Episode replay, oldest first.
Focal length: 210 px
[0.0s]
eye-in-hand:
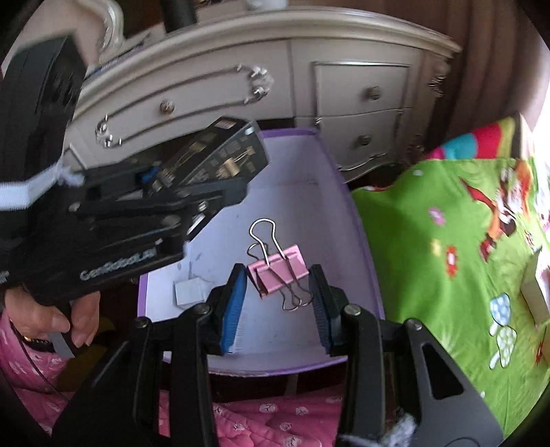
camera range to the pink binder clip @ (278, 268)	0.114 m
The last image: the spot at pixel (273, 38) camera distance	0.231 m
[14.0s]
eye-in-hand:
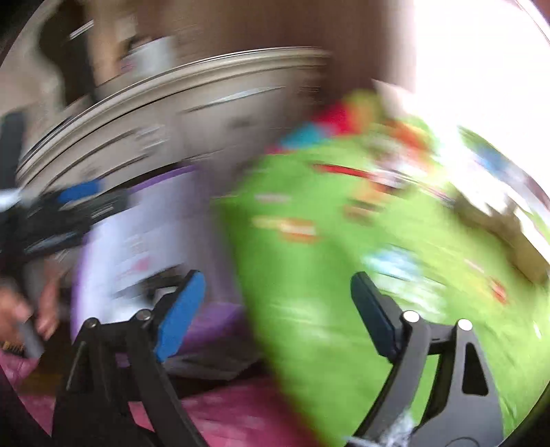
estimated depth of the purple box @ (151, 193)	0.381 m
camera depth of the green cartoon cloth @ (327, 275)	0.195 m
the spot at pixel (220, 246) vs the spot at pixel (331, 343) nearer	the spot at pixel (331, 343)
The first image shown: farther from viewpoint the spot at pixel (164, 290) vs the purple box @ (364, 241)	the spot at pixel (164, 290)
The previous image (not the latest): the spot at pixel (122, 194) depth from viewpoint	0.119 m
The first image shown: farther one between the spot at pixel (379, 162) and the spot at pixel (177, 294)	the spot at pixel (379, 162)
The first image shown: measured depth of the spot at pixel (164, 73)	0.254 m
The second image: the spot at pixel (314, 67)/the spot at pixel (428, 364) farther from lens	the spot at pixel (314, 67)
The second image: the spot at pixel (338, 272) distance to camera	0.196 m
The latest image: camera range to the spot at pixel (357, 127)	0.313 m
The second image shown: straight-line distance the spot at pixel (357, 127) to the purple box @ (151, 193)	0.412 m
